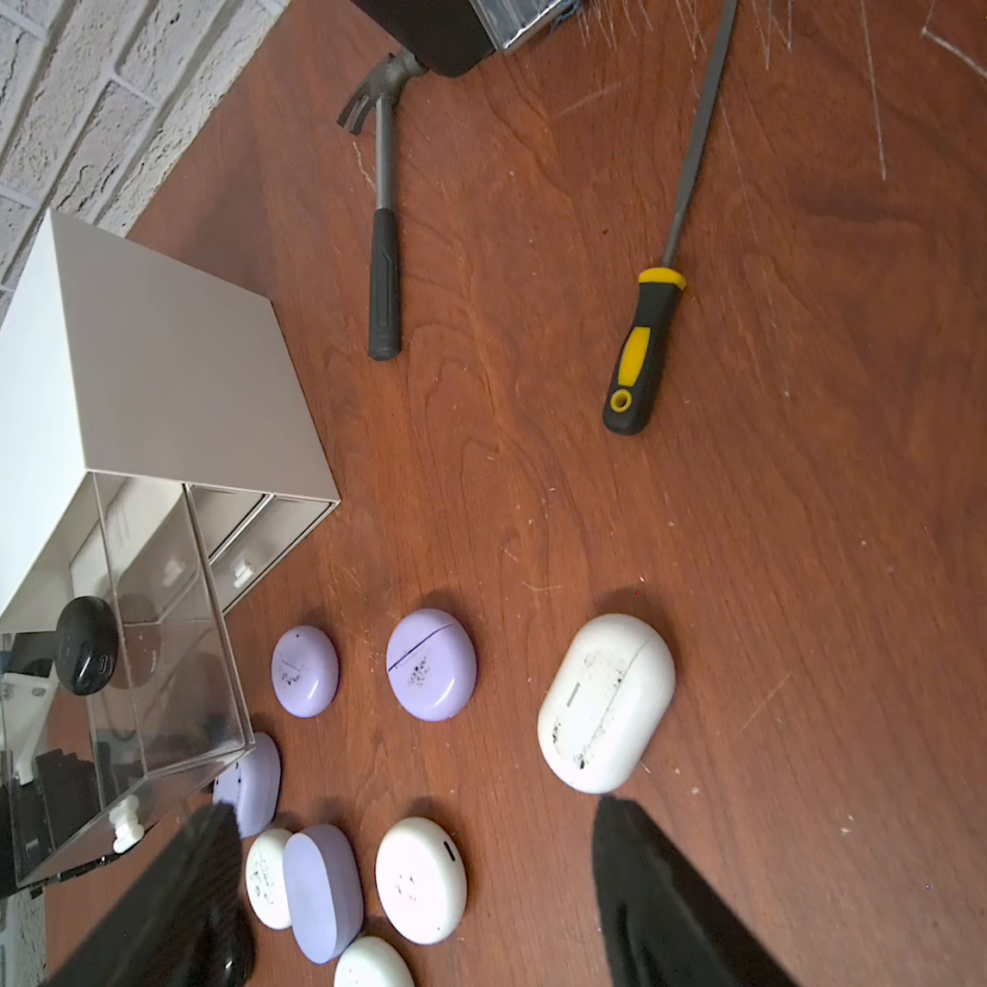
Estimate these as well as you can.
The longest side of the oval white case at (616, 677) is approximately 6.5 centimetres.
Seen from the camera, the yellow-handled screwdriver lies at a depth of 22.7 centimetres.
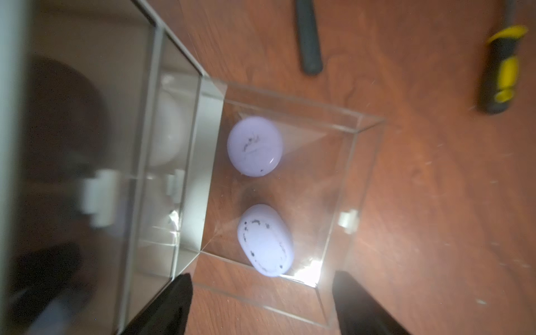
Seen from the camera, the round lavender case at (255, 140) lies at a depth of 15.9 centimetres.
